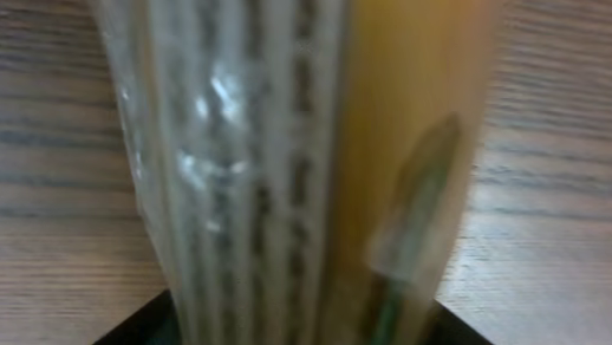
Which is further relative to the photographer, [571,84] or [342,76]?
[571,84]

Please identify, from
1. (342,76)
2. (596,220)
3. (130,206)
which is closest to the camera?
(342,76)

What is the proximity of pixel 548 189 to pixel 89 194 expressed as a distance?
0.438 feet

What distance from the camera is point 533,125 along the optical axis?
0.109m

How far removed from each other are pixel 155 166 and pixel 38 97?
0.100 ft

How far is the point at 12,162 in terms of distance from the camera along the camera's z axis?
0.089 m

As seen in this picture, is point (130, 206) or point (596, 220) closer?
point (130, 206)

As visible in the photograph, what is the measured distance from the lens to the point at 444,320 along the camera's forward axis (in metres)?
0.077

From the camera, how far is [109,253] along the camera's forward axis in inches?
4.14

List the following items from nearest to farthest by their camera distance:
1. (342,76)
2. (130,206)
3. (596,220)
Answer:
1. (342,76)
2. (130,206)
3. (596,220)

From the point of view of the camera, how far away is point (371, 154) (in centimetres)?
9.0

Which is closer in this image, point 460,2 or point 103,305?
point 460,2

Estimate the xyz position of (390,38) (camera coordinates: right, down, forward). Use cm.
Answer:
(1.7, -2.8, 8.0)

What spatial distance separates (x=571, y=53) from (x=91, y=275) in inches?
5.66

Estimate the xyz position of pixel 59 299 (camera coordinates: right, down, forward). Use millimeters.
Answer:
(-73, 38, 110)

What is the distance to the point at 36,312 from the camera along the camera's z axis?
11.1cm

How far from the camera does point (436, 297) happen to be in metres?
0.136

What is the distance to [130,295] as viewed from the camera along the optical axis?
0.114 meters

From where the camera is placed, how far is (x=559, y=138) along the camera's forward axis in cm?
11.3

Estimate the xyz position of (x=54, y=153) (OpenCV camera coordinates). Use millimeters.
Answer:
(-60, -5, 89)

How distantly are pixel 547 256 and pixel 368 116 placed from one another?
3.79 inches

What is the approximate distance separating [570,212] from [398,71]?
0.284 feet

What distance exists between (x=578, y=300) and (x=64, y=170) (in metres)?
0.182
